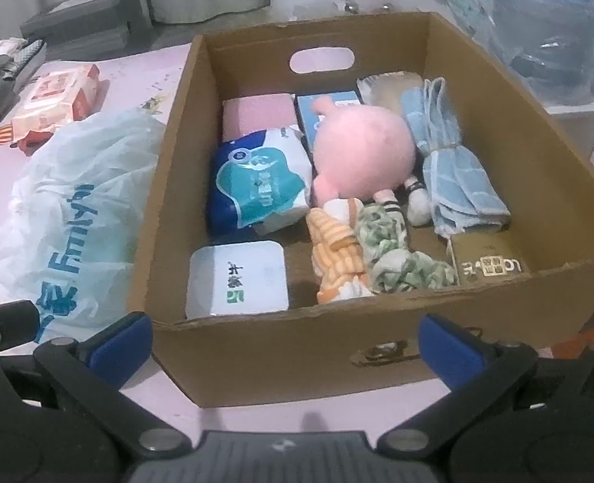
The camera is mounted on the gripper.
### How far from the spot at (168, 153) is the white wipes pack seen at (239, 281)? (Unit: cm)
~10.0 cm

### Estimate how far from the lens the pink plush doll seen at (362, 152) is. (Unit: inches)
About 13.1 in from the camera.

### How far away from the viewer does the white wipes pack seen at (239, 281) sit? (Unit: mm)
263 mm from the camera.

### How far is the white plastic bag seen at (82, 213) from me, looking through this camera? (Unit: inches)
Roughly 10.6 in.

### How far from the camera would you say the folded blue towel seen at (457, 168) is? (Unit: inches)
13.4 in, roughly.

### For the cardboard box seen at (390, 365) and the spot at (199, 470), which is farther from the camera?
The cardboard box seen at (390, 365), by depth.

